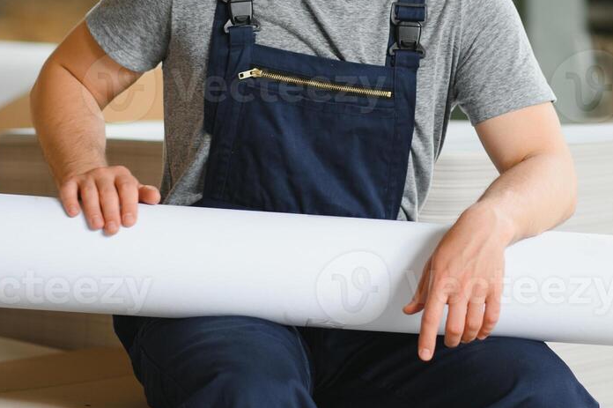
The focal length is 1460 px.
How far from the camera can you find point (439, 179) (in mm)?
2120

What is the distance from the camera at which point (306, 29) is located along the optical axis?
76.0 inches

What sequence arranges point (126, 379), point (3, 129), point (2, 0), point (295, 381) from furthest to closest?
1. point (2, 0)
2. point (3, 129)
3. point (126, 379)
4. point (295, 381)

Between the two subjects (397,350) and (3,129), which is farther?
(3,129)

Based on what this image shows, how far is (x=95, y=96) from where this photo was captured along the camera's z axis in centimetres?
202

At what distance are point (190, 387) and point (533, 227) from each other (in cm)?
47

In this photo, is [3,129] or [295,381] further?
[3,129]

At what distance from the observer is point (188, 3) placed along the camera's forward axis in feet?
6.35

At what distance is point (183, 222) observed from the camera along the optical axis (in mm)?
1798

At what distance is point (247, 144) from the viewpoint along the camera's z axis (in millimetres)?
1900

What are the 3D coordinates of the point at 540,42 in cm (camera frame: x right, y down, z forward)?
(69, -47, 423)

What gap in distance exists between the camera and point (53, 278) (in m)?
1.81

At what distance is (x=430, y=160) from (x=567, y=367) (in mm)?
349

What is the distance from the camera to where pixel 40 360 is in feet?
7.34

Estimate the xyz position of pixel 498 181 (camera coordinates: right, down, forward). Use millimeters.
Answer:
(249, -29, 1876)

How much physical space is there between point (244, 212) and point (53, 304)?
260mm

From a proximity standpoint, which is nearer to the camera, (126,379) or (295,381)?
(295,381)

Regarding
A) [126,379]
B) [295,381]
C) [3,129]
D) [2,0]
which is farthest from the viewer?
[2,0]

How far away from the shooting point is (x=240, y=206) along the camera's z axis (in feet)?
6.28

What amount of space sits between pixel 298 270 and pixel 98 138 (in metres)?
0.36

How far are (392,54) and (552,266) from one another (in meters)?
0.35

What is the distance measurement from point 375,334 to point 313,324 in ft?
0.43

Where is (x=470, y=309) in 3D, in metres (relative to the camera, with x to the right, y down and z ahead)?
(0.20, 0.13, 1.75)
